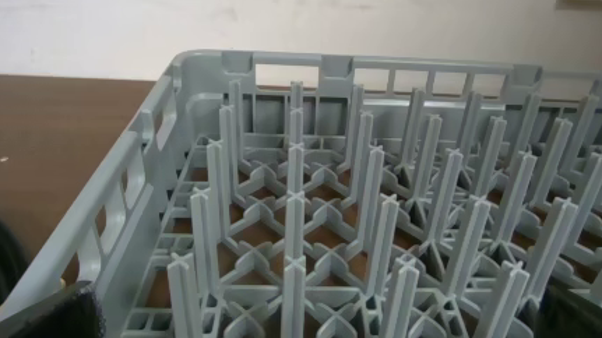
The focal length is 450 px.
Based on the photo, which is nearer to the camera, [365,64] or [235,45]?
[365,64]

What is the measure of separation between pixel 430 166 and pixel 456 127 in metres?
0.11

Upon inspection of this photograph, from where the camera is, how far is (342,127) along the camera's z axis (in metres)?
0.46

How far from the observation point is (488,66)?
0.43 m

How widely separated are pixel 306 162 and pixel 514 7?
36.0 centimetres

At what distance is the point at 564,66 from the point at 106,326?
24.91 inches

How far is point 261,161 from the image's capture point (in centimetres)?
43.3

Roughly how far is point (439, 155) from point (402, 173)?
0.05 meters

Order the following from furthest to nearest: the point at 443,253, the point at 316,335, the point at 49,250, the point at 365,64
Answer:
1. the point at 365,64
2. the point at 443,253
3. the point at 316,335
4. the point at 49,250

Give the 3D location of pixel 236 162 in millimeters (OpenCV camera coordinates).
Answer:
(-57, -6, 408)

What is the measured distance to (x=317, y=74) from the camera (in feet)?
1.58

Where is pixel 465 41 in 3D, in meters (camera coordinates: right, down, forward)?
(0.220, -0.170, 0.586)

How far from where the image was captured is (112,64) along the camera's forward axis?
60.3 cm

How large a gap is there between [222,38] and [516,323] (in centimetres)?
46.4

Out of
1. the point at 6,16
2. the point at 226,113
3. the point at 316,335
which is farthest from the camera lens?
the point at 6,16

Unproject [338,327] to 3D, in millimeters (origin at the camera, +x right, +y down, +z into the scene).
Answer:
(23, 94, 276)

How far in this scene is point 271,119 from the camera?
45.9 cm

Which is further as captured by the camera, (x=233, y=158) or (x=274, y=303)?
(x=233, y=158)

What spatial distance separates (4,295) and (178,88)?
0.640 ft

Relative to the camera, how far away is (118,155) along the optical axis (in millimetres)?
269

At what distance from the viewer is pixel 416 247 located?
0.34m

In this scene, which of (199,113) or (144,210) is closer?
(144,210)

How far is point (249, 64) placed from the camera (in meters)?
0.44
